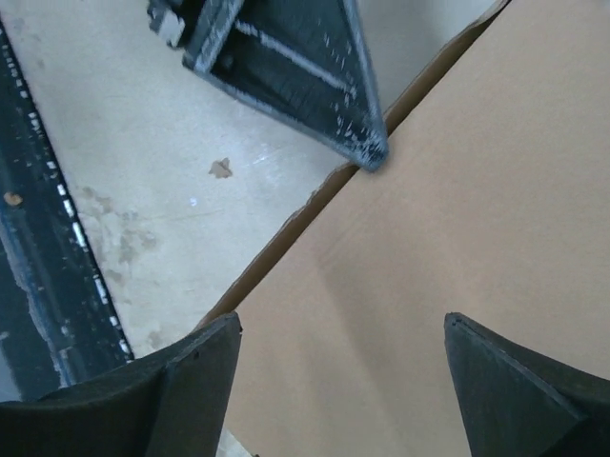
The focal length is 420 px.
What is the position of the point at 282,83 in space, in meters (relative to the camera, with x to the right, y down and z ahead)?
(-0.008, -0.057, 0.163)

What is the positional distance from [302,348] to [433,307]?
6.8 cm

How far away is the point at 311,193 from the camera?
262 millimetres

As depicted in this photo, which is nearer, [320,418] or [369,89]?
[369,89]

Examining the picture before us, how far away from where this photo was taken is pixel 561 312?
0.524 feet

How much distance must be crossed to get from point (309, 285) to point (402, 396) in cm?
6.8

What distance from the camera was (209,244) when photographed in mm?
291

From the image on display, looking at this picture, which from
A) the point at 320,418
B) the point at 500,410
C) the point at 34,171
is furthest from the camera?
the point at 34,171

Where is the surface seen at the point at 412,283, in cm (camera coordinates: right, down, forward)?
(4.8, 2.5, 18.2)

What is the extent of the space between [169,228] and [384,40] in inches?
7.49

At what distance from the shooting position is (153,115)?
0.982 ft

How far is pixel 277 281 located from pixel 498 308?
0.342 feet

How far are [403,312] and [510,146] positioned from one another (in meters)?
0.09

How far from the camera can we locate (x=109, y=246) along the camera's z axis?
0.32 meters

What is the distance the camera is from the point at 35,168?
33.8 centimetres

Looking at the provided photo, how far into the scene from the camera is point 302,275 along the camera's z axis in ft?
0.67

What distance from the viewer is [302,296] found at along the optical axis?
0.20 m

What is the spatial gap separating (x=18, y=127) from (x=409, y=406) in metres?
0.35

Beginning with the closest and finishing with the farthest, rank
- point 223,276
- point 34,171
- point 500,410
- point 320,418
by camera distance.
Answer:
point 500,410 → point 320,418 → point 223,276 → point 34,171

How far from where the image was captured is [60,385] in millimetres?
339

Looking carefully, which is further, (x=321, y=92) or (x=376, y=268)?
(x=376, y=268)

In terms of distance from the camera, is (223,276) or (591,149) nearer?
(591,149)

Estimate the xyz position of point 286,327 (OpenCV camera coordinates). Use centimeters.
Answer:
(-0.9, 5.0, 20.7)
